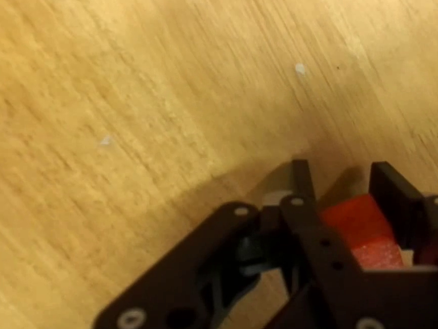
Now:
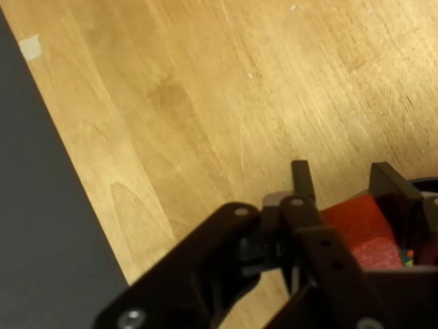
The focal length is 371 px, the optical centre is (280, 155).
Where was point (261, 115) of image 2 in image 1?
out of view
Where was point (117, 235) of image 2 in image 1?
out of view
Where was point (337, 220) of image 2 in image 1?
on the gripper
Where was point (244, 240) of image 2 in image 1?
on the gripper
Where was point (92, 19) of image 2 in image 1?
out of view
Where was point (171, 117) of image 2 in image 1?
out of view
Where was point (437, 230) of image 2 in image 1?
on the gripper
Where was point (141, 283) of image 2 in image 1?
on the gripper
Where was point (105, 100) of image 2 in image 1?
out of view
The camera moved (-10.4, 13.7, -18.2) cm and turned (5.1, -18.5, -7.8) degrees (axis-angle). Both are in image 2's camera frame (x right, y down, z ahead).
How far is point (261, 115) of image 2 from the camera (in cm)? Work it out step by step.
In image 1: out of view, so can't triangulate
Depth: about 36.9 cm
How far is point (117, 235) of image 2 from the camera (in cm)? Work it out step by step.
In image 1: out of view, so can't triangulate
Depth: about 39.1 cm
